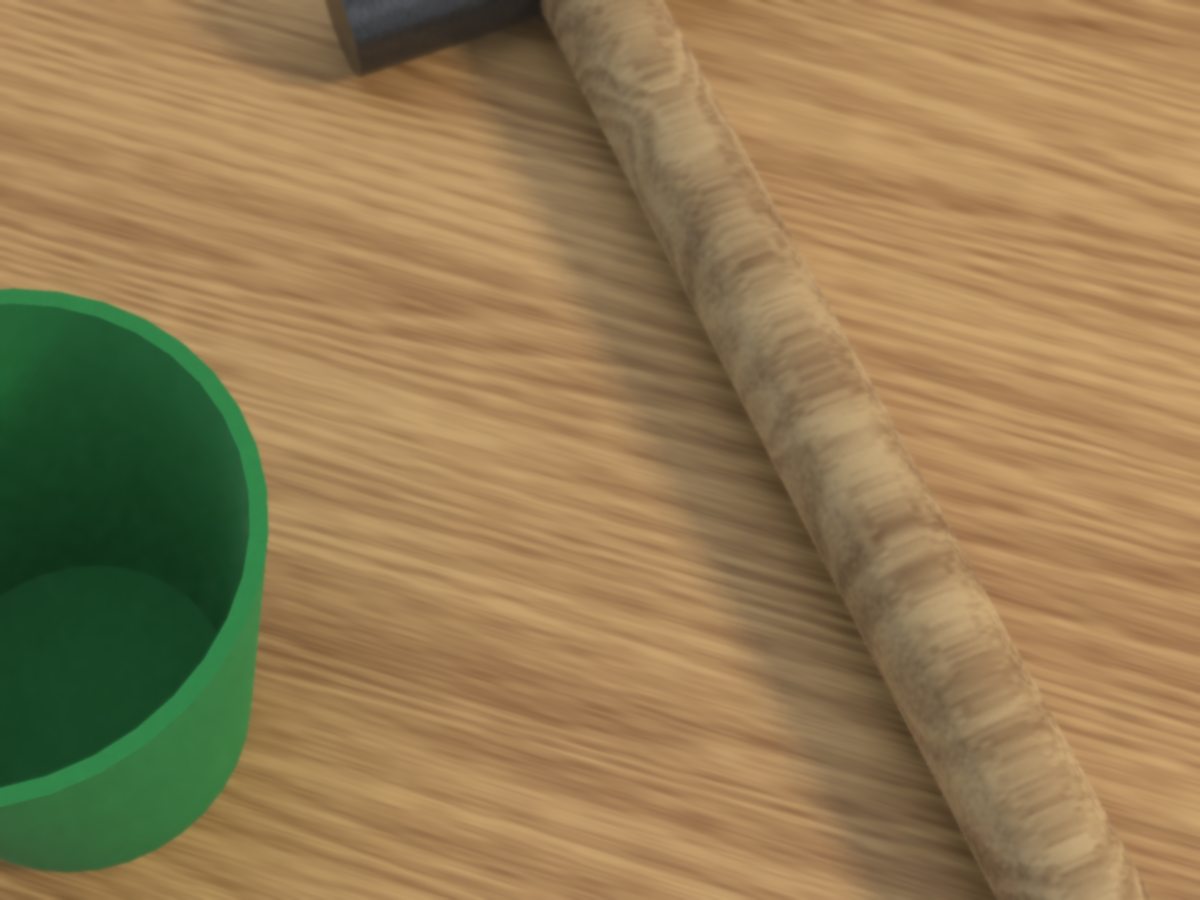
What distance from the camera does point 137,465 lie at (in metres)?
0.388

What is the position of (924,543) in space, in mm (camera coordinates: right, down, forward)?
(61, 18, 401)

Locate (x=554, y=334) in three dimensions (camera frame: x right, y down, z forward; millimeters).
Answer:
(-10, -24, 450)

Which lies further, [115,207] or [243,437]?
[115,207]

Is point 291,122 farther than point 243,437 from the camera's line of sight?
Yes

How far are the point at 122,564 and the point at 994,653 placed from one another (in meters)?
0.169

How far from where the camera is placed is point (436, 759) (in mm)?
407

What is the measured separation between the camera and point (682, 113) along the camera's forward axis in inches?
17.51

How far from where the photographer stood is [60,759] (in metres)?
0.402

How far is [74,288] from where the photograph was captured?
0.453 metres

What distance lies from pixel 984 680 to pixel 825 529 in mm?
43

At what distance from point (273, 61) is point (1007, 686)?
21.8 centimetres

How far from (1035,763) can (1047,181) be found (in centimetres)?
14.6

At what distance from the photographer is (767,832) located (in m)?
0.402

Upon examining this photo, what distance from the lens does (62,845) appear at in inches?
14.24

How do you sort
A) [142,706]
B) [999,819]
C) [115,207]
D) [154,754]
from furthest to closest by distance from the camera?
[115,207], [142,706], [999,819], [154,754]

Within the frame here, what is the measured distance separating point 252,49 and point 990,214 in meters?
0.169

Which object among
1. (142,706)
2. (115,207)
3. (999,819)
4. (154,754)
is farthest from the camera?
(115,207)

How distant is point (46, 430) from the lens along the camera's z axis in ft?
1.261

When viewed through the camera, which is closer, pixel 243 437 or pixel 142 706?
pixel 243 437

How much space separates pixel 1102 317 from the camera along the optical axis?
17.85 inches

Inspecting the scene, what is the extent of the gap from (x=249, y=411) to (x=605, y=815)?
0.113m

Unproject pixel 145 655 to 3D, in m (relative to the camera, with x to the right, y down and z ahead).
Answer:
(-0.088, 0.040, 0.412)
